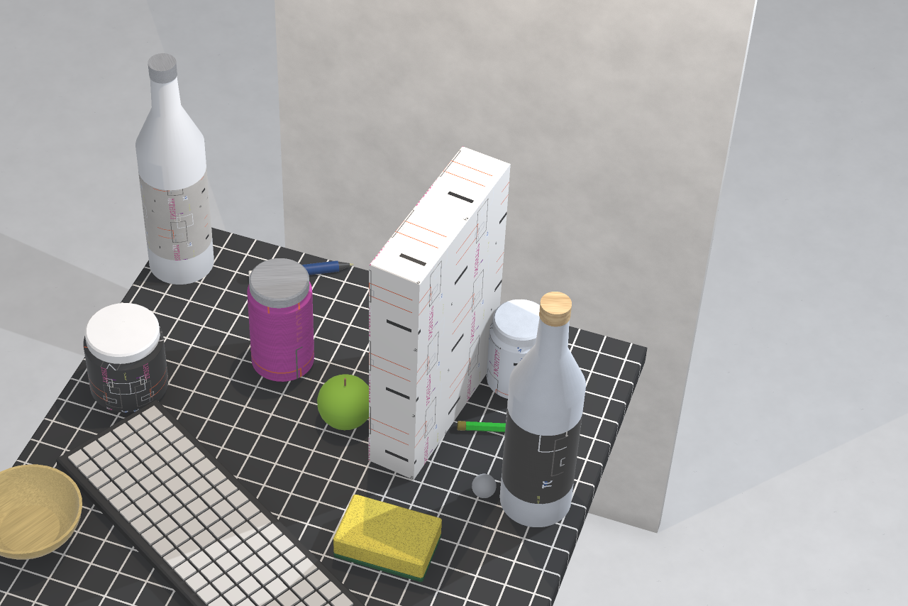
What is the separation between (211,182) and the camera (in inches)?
136.37

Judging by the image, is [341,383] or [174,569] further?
[341,383]

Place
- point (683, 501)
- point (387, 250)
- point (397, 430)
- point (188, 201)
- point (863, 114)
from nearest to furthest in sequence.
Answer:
1. point (387, 250)
2. point (397, 430)
3. point (188, 201)
4. point (683, 501)
5. point (863, 114)

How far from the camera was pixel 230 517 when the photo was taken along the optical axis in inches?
77.37

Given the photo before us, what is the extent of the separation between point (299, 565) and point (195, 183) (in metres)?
0.461

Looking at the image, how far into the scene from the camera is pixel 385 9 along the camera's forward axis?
2403 mm

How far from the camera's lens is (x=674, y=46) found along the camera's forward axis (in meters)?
2.291

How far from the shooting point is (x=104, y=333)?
2032 mm

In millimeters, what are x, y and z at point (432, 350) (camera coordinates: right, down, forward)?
(-22, 48, 1923)

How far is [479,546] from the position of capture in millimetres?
1971

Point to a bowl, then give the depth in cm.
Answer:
(36, 510), 197.9 cm

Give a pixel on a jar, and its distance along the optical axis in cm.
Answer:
[125,357], 201.4 cm

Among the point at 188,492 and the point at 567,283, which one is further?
the point at 567,283

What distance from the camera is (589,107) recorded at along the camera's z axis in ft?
7.879

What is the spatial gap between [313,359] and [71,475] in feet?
0.992

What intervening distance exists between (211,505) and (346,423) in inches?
6.80

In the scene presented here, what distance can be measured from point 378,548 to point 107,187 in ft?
5.507

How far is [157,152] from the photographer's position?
2078 mm

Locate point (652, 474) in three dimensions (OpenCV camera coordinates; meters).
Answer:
(0.298, 0.257, 2.854)
